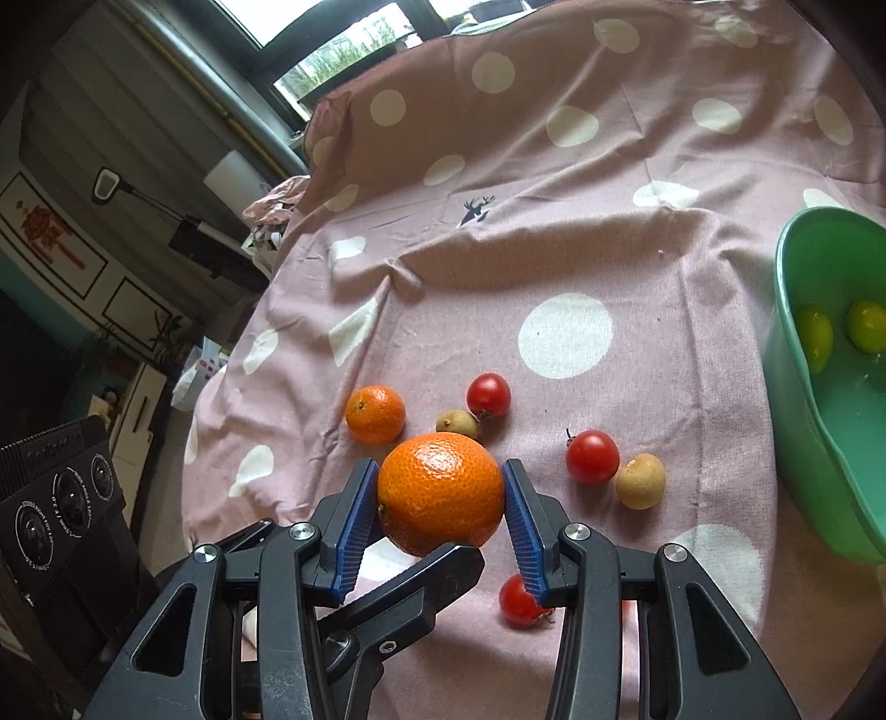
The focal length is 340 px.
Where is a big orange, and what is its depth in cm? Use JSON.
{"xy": [442, 493], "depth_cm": 9.6}
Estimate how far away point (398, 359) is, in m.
0.29
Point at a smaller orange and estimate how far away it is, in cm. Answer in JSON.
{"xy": [375, 416], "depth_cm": 22.7}
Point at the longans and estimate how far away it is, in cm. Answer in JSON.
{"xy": [641, 481], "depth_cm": 13.7}
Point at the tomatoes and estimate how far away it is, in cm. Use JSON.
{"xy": [591, 457], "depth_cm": 15.5}
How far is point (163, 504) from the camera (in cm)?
124.1
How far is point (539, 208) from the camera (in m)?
0.28
